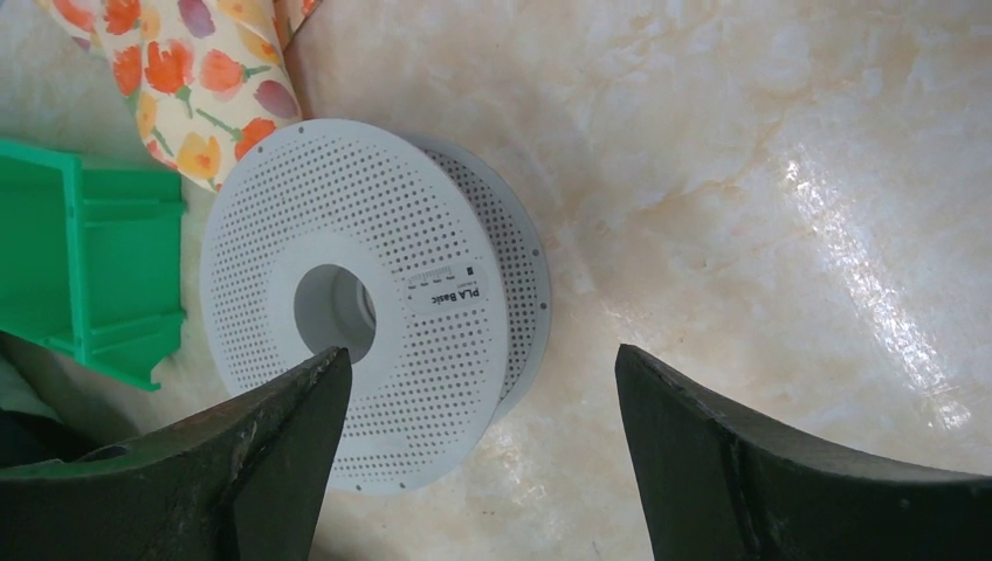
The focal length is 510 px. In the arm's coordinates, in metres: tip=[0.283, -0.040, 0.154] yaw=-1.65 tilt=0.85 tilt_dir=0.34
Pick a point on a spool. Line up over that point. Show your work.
Spool: at (410, 234)
Going straight down, the gripper lands at: (593, 295)
Error right in the image ≈ -0.072 m
Error up in the image ≈ 0.033 m
Image right, in the arm's axes = (cos(yaw), sin(yaw)) = (cos(-1.65), sin(-1.65)) = (-0.079, -0.997)
Image up, in the arm's axes = (-sin(yaw), cos(yaw)) = (0.997, -0.079)
Move = error right · image right + error up · image up = -0.072 · (-0.079, -0.997) + 0.033 · (0.997, -0.079) = (0.039, 0.069) m
Goal = tip + move = (0.283, -0.040) + (0.039, 0.069) = (0.322, 0.029) m
Distance to move = √(0.039² + 0.069²) = 0.079 m
Lined up to begin with (within 0.02 m)? 0.079 ≥ 0.02, so no
